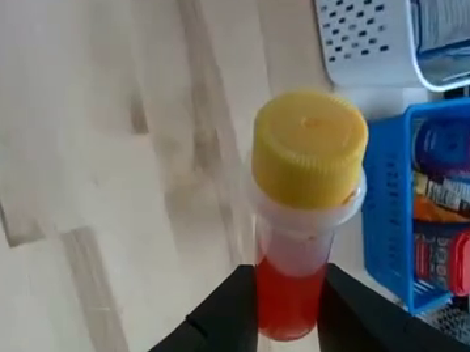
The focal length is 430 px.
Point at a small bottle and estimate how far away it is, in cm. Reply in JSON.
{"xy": [307, 185], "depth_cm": 5.8}
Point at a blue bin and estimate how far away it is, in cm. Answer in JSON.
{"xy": [389, 203], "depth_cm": 31.3}
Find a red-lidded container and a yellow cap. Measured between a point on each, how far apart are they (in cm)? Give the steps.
Red-lidded container: pixel (461, 254), depth ≈ 29.1 cm
Yellow cap: pixel (310, 126), depth ≈ 5.9 cm
Difference across the image ≈ 14.0 cm
Depth difference = 29.1 − 5.9 = 23.2 cm
Distance = √(difference across the image² + depth difference²) = √(14.0² + 23.2²) = 27.1 cm
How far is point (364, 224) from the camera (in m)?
0.349
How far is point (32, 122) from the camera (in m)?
0.219
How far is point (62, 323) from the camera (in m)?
0.242
